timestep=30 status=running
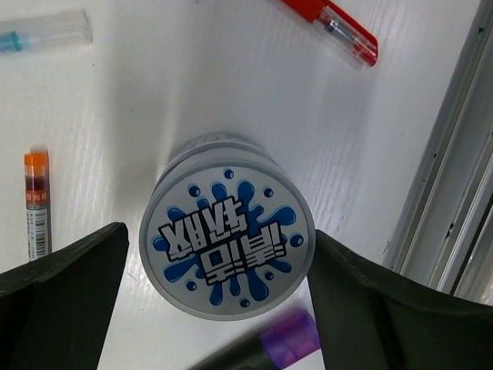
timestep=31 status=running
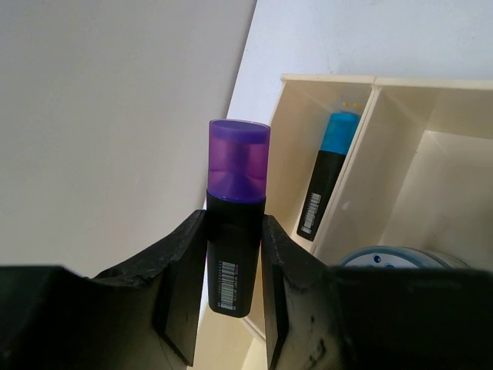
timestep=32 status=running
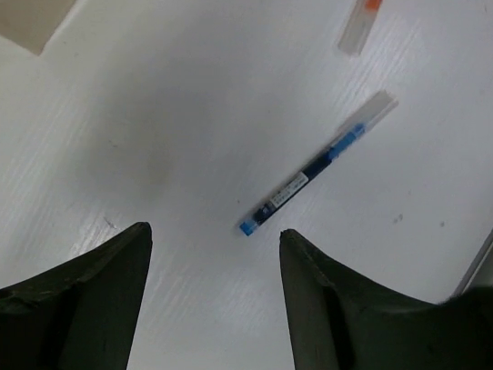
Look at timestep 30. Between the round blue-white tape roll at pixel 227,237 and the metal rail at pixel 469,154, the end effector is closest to the round blue-white tape roll.
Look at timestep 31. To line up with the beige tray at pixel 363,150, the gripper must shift right.
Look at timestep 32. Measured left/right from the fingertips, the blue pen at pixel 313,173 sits 64 millimeters right.
